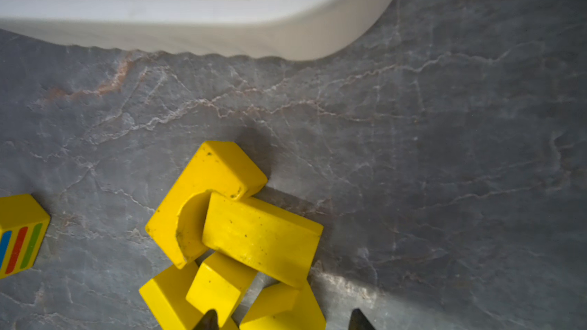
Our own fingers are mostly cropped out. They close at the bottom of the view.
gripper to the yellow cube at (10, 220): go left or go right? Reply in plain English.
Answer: Left, I think.
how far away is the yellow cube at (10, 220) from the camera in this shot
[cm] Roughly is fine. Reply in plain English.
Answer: Looks like 16 centimetres.
